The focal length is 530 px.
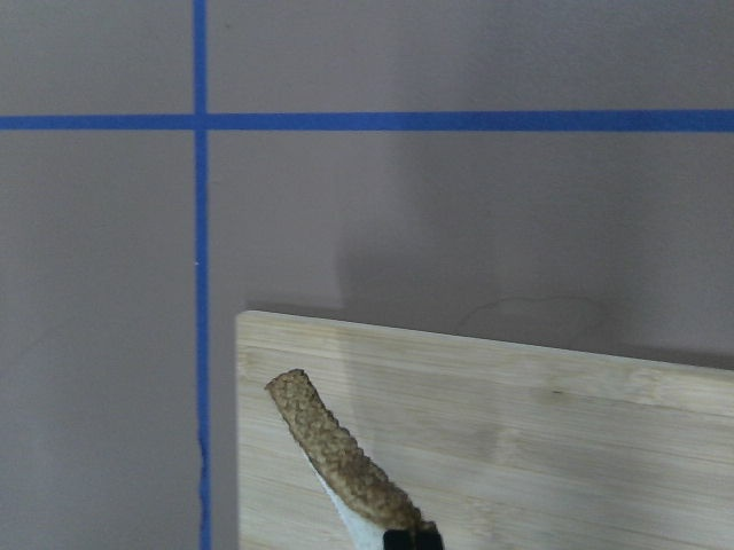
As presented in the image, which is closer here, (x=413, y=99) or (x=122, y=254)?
(x=413, y=99)

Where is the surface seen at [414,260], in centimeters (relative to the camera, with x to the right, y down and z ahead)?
(2.7, -0.7, 30.8)

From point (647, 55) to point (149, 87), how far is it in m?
0.299

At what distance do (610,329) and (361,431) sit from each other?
5.90 inches

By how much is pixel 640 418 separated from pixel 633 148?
133 mm

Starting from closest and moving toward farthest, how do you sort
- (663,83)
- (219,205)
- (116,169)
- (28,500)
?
1. (663,83)
2. (219,205)
3. (116,169)
4. (28,500)

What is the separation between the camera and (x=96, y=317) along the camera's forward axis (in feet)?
1.312

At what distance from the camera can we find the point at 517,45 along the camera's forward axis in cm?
27.3

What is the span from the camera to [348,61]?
1.002 ft

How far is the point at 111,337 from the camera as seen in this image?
397 mm

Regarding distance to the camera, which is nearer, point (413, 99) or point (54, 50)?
point (413, 99)

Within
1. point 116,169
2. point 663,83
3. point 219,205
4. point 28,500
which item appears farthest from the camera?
point 28,500

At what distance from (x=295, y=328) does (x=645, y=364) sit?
191 mm

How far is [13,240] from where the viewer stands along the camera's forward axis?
1.378ft

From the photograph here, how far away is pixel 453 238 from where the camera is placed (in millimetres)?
298

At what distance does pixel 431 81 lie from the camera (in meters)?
0.291

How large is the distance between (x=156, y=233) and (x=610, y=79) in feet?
0.971

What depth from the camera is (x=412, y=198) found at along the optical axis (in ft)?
0.995

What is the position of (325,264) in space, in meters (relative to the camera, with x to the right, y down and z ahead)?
(-0.027, -0.006, 0.327)

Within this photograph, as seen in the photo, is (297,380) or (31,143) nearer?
(297,380)

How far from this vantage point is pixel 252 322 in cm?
33.3

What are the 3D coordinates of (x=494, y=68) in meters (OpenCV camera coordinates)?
(0.066, -0.108, 0.279)

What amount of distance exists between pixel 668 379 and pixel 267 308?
0.230 metres
